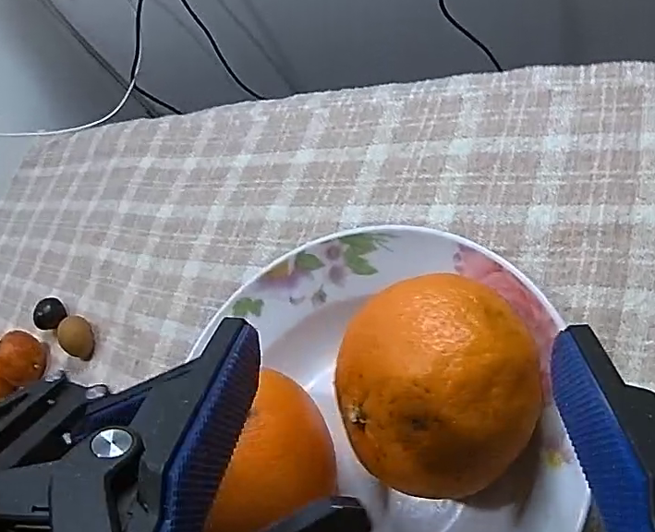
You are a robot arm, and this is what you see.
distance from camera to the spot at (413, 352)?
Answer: 16 centimeters.
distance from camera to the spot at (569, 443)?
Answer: 16 centimeters.
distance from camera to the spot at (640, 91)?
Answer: 23 centimeters.
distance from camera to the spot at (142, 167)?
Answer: 41 centimeters.
